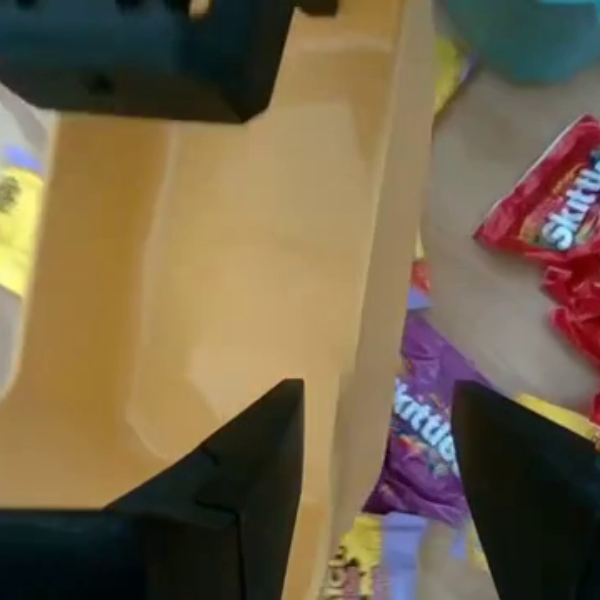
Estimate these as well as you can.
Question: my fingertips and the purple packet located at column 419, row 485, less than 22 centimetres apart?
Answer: Yes.

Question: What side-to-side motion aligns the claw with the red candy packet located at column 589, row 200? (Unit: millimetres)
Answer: 107 millimetres to the right.

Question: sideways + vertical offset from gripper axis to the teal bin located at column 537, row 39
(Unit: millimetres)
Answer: 84 millimetres to the right, 83 millimetres up.

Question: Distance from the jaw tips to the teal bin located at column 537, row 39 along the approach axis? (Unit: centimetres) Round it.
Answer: 17 centimetres.

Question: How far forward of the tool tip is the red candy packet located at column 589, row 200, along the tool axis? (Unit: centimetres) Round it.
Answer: 15 centimetres.

